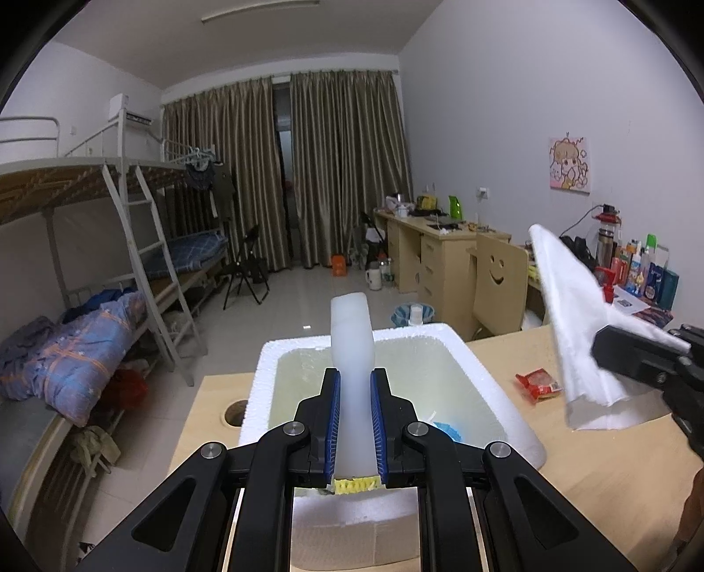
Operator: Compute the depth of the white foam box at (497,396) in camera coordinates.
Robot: around 16.0 cm
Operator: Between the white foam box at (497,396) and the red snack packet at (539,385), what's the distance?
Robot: around 25.1 cm
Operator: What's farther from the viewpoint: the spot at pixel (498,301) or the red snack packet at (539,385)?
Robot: the spot at pixel (498,301)
